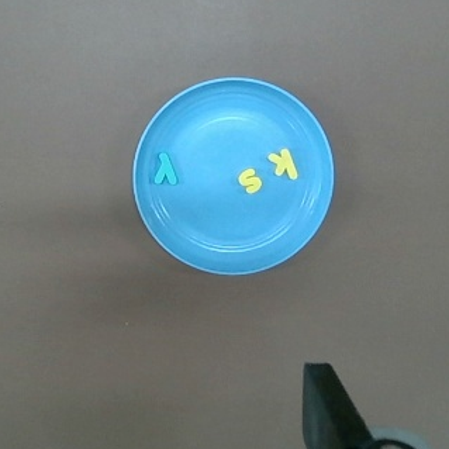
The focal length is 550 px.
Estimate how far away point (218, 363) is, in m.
0.593
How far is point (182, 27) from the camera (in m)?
0.539
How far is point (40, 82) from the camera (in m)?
0.548
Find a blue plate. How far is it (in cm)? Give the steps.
Location: (232, 159)
Opposite edges: (134, 176), (332, 176)
Apparent size = 332 − 134 = 198 px
Physical size ≈ 19.5 cm
Distance = focal length × physical size / apparent size = 550 × 19.5 / 198 = 54.2 cm
